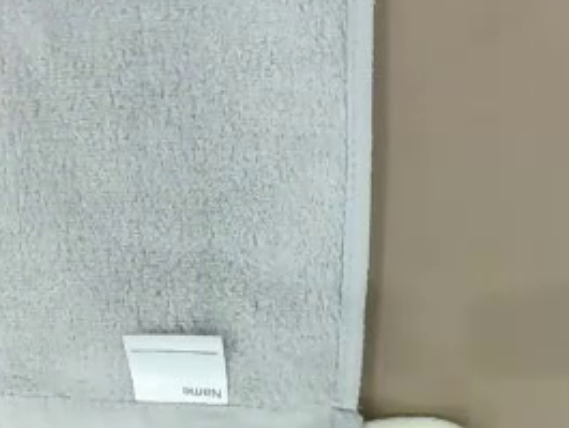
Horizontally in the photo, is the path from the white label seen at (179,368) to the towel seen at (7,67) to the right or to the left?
left
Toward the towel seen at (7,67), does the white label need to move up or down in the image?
up
